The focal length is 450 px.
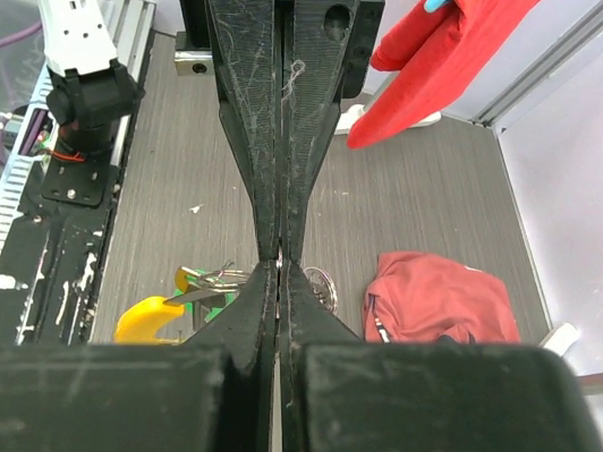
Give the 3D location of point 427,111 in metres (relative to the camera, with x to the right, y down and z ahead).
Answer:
(0.169, -0.154, 0.600)

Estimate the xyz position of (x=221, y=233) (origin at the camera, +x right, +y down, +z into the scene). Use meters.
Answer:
(-0.109, 0.011, 0.602)

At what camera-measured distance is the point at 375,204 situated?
73.2 cm

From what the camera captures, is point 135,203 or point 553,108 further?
point 553,108

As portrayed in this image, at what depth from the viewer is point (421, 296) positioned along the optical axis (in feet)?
2.10

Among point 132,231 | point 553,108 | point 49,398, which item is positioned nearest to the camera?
point 49,398

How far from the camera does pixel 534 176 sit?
0.86m

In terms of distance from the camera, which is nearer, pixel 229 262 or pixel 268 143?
pixel 268 143

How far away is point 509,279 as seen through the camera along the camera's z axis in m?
0.77

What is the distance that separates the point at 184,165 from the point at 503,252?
0.57 metres

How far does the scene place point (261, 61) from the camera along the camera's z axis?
0.13 meters

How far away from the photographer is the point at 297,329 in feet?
0.29

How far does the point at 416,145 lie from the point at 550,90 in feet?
0.93

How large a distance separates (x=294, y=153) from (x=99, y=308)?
0.45m

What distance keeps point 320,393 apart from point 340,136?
0.76 m

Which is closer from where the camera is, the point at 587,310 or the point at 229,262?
the point at 229,262

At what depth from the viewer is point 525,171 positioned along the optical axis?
88.2 cm

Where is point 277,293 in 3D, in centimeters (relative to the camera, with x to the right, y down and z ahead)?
(-0.6, 1.7, 11.3)

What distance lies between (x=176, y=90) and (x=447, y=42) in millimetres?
427

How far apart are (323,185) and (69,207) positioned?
0.37m

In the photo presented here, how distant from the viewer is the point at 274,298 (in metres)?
0.11

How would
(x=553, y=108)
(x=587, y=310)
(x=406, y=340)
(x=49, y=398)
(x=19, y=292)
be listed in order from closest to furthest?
(x=49, y=398)
(x=19, y=292)
(x=406, y=340)
(x=587, y=310)
(x=553, y=108)

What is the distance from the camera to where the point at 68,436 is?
0.099 feet
